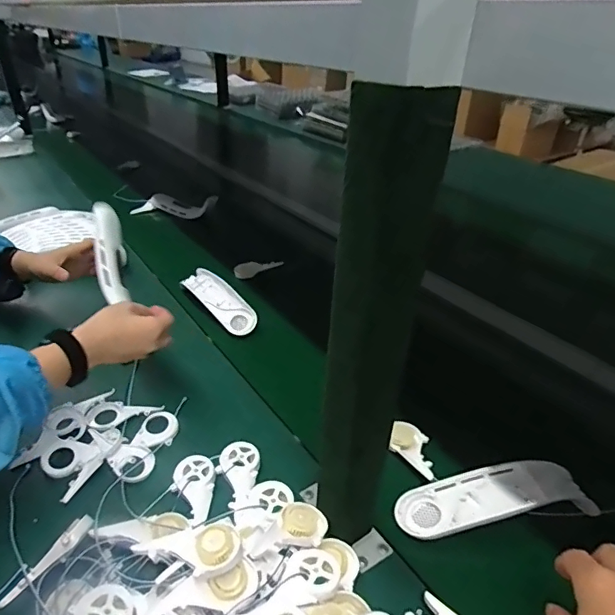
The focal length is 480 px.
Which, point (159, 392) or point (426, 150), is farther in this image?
point (159, 392)

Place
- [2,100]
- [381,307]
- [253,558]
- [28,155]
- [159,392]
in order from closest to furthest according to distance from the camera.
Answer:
[381,307], [253,558], [159,392], [28,155], [2,100]

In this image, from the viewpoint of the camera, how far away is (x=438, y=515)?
49.5 cm

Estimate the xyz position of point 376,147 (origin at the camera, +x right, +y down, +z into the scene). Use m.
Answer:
(0.037, -0.088, 0.276)

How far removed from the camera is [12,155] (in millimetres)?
1538

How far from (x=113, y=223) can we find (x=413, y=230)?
1.666 ft

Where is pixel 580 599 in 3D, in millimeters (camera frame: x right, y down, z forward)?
(175, 191, 330)

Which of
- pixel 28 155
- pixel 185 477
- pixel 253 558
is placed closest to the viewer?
pixel 253 558

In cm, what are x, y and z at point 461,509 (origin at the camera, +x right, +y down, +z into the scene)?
(15.1, 20.3, 49.6)

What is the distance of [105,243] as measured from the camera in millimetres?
652

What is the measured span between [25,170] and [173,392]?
122.2cm

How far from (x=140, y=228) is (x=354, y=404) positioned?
0.945m

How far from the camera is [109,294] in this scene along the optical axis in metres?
0.637

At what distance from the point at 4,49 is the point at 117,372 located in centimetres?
174.6

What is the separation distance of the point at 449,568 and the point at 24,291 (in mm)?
759

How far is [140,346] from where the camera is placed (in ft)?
1.867

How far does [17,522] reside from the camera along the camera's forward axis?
0.453 m

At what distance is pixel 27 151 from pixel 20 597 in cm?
167.7

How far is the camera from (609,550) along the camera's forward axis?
375mm

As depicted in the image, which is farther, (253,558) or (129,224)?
(129,224)

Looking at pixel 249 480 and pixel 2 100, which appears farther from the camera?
pixel 2 100

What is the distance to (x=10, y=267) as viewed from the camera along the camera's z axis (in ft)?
2.390

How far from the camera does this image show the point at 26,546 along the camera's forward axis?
0.433m
